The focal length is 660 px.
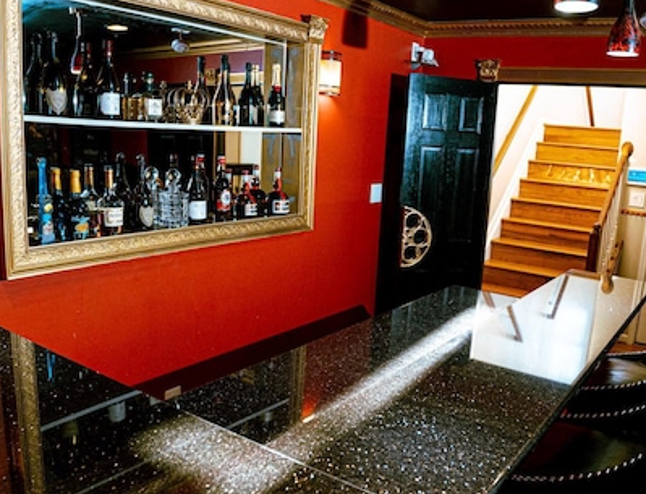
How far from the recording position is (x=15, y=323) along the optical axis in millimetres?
2455

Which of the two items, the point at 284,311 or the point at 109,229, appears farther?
the point at 284,311

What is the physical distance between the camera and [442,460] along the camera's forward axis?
132cm

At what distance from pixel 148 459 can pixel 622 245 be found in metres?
6.19

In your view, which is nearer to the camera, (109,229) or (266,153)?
(109,229)

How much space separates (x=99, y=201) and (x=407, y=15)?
286 cm

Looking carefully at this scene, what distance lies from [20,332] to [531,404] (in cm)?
188

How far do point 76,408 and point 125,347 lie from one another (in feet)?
5.28

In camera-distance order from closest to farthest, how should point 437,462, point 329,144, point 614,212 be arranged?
point 437,462
point 329,144
point 614,212

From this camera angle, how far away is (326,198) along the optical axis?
424 centimetres

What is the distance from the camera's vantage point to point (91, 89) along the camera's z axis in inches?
112

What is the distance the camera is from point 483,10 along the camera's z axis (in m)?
4.58

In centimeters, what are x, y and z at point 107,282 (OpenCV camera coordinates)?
(-95, 16, 283)

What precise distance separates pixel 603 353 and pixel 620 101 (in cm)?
626

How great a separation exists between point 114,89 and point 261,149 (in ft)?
4.06

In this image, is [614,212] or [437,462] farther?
[614,212]

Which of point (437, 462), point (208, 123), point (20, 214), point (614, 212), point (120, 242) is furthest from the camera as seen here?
point (614, 212)

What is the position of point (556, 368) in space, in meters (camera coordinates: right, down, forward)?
(0.68, 0.36, 1.97)

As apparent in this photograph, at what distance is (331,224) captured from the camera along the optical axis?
4.32m

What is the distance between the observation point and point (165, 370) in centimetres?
321

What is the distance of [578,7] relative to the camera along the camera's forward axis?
2057mm

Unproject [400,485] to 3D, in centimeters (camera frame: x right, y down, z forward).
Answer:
(14, 44, 120)

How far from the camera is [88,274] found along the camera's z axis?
8.95 feet
